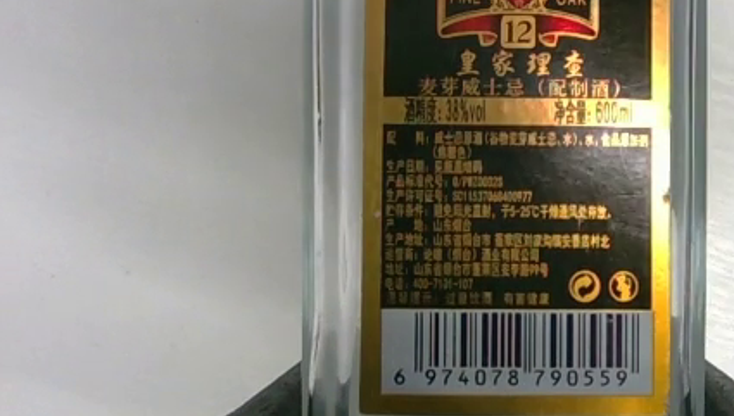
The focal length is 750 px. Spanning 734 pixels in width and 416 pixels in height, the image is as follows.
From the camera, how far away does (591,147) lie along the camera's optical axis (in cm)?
11.0

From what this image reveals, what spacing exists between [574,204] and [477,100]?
21 mm

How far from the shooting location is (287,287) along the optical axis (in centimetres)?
24.0

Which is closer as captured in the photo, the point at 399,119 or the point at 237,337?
the point at 399,119

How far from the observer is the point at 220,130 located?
0.759 feet

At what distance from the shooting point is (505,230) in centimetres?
11.3

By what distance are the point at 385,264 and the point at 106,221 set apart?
0.510 feet

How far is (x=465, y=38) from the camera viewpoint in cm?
11.4

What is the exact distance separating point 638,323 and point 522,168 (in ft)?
0.098

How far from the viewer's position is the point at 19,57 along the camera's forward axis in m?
0.241

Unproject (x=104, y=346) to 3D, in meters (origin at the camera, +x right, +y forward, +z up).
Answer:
(-0.083, 0.260, -0.046)

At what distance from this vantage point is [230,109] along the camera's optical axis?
229 mm

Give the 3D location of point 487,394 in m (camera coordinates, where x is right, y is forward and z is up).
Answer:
(0.018, 0.112, -0.029)

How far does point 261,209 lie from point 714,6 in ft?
0.464

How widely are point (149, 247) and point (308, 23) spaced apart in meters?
0.086

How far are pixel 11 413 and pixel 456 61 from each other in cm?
22.8

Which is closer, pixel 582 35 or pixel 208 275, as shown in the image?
pixel 582 35

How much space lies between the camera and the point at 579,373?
110 mm

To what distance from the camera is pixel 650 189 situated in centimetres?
10.9

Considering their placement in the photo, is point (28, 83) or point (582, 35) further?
point (28, 83)

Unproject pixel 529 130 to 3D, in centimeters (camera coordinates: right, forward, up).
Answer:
(2.5, 11.2, 1.2)
